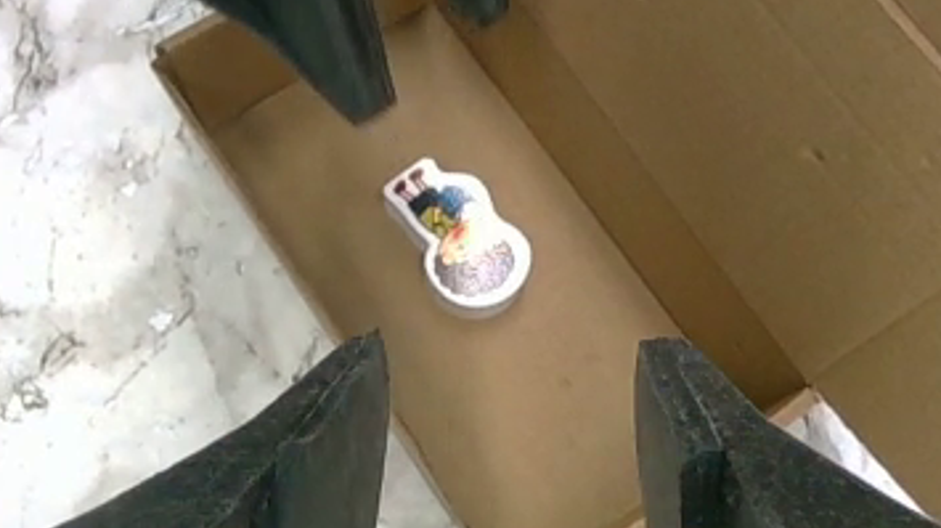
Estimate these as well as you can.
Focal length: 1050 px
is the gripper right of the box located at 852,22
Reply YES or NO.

NO

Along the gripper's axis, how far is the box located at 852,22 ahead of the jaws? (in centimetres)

9.2 centimetres

